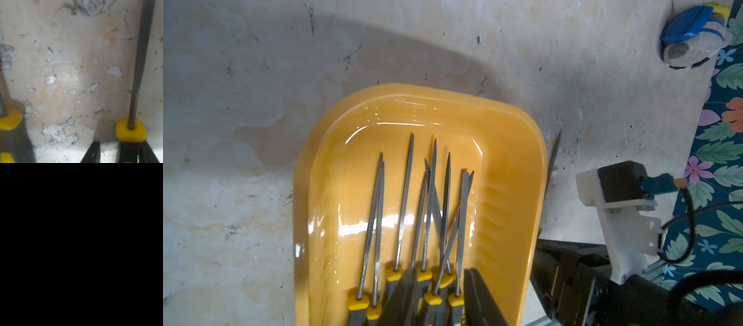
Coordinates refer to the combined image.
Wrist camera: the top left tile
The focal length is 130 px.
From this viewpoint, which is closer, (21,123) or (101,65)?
(101,65)

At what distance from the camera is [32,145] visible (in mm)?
105

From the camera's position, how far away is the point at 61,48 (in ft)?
0.214

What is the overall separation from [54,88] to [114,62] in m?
0.035

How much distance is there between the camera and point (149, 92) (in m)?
0.066

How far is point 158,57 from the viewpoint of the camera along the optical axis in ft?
0.184

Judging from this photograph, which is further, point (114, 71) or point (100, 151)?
point (100, 151)

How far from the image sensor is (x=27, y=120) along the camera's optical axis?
93 millimetres

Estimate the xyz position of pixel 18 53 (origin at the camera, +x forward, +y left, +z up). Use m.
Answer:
(0.071, 0.028, 0.013)

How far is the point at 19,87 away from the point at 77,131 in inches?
1.64

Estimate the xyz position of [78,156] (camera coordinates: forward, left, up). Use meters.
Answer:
(0.103, 0.001, -0.051)

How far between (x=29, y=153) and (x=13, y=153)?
13 millimetres

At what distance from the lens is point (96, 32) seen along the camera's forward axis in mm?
58

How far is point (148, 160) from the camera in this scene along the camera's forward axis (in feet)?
0.227

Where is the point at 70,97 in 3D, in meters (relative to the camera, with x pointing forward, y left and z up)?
(0.078, 0.005, -0.008)

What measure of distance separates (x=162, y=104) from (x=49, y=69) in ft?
0.208

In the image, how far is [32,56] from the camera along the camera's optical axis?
7.1 cm

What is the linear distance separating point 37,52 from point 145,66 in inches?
2.05

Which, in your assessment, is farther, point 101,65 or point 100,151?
point 100,151

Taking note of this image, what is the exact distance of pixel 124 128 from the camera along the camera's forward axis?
3.03 inches
